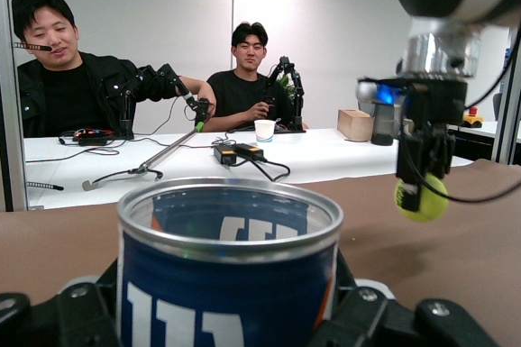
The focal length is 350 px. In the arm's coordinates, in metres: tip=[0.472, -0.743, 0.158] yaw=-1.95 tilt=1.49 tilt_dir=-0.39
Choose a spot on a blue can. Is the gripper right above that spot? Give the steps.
Blue can: pixel (227, 260)
Where the gripper would land: (235, 268)
Error right in the picture ≈ 0.001 m
Error up in the picture ≈ -0.064 m (measured in the arm's xy plane; from this camera angle, the point appears above the landing spot)
Picture right, in the arm's axes = (cos(yaw), sin(yaw)) = (cos(-1.95), sin(-1.95)) = (-0.370, -0.929)
Picture up, in the arm's axes = (-sin(yaw), cos(yaw)) = (0.929, -0.370)
Move = error right × picture right + error up × picture up = 0.001 × (-0.370, -0.929) + (-0.064) × (0.929, -0.370) = (-0.060, 0.023) m
New position = tip + move = (0.472, -0.743) + (-0.060, 0.023) = (0.412, -0.720) m
Distance to move = √((-0.060)² + 0.023²) = 0.064 m
Lined up (within 0.02 m)? 0.064 ≥ 0.02, so no
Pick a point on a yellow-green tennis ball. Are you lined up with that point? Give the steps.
Yellow-green tennis ball: pixel (433, 205)
Where the gripper would land: (235, 268)
Error right in the picture ≈ 0.215 m
Error up in the picture ≈ 0.226 m
Picture right, in the arm's axes = (cos(yaw), sin(yaw)) = (cos(-1.95), sin(-1.95)) = (-0.370, -0.929)
Picture up, in the arm's axes = (-sin(yaw), cos(yaw)) = (0.929, -0.370)
Move = error right × picture right + error up × picture up = 0.215 × (-0.370, -0.929) + 0.226 × (0.929, -0.370) = (0.130, -0.283) m
New position = tip + move = (0.472, -0.743) + (0.130, -0.283) = (0.602, -1.026) m
Distance to move = √(0.130² + (-0.283)²) = 0.311 m
Lined up (within 0.02 m)? 0.311 ≥ 0.02, so no
